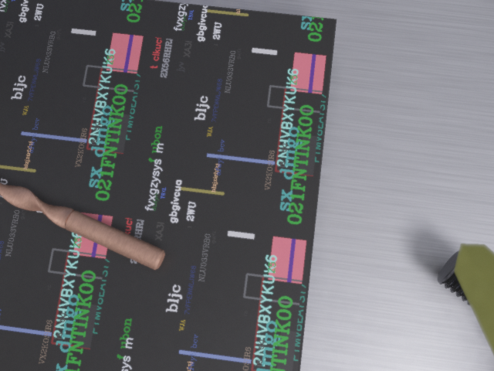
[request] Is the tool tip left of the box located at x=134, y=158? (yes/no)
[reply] no
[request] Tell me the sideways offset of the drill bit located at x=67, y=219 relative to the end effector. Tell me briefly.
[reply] 4.9 centimetres left, roughly.
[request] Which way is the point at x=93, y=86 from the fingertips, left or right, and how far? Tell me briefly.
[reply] Probably 4.5 centimetres left.
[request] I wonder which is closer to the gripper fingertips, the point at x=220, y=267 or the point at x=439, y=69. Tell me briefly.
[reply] Closest is the point at x=220, y=267.
